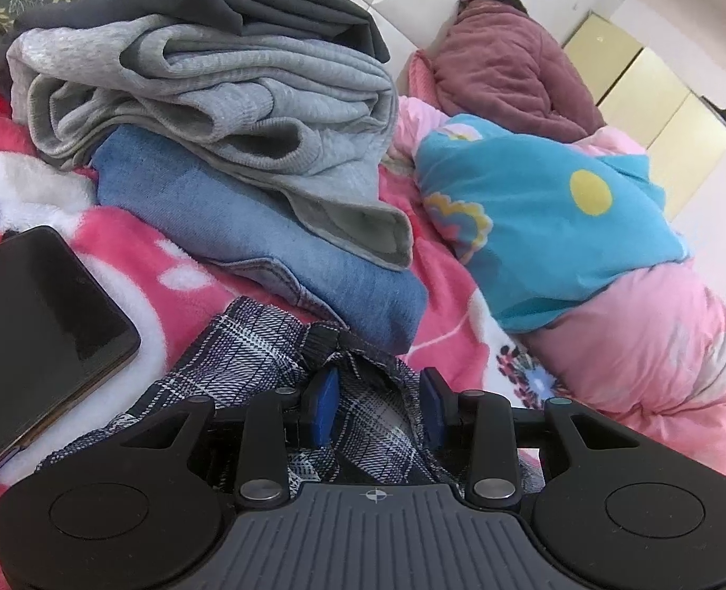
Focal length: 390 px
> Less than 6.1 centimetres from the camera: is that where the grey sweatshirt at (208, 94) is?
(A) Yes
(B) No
(B) No
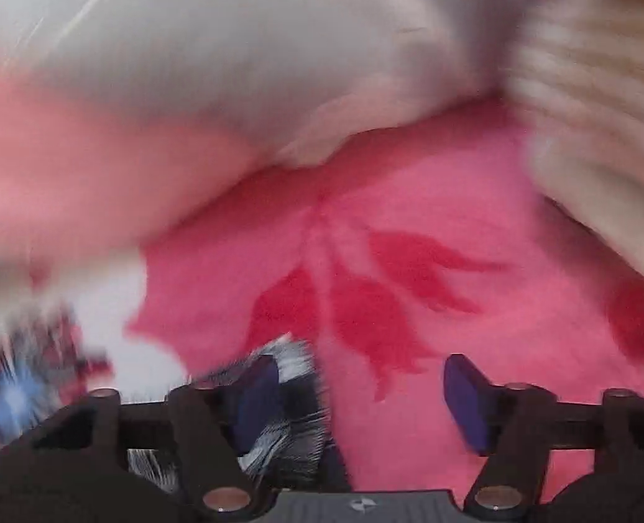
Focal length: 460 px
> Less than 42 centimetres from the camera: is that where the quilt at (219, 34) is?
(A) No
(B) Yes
(B) Yes
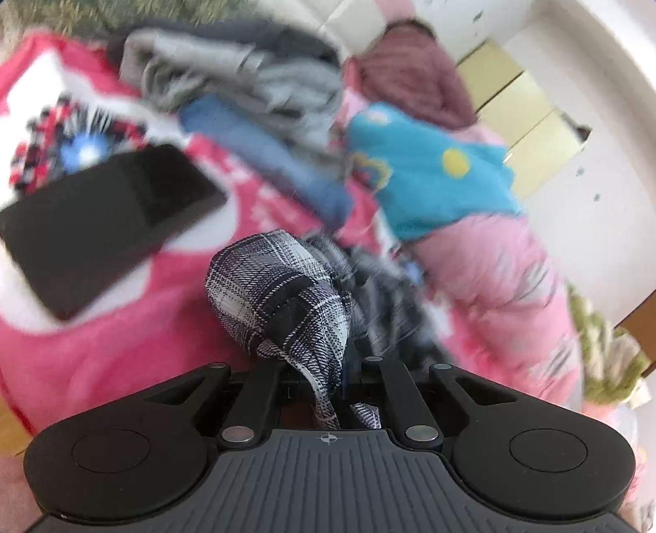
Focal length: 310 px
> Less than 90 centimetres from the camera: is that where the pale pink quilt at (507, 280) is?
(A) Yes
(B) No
(A) Yes
